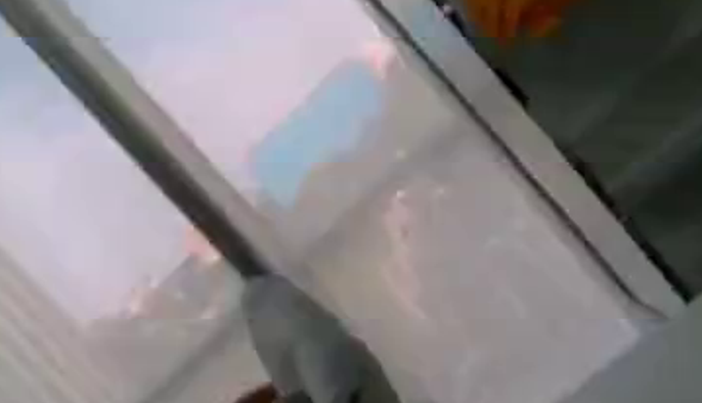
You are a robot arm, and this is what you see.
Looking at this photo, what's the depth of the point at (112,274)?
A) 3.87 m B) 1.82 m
B

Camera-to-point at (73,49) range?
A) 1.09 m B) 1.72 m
B

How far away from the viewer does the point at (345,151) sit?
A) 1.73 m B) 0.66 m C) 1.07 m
A

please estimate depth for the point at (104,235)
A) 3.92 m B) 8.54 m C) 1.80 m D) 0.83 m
C

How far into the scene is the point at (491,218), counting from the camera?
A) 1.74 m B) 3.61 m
A

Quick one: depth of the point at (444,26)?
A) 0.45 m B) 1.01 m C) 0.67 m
B

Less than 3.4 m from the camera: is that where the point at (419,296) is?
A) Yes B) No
A

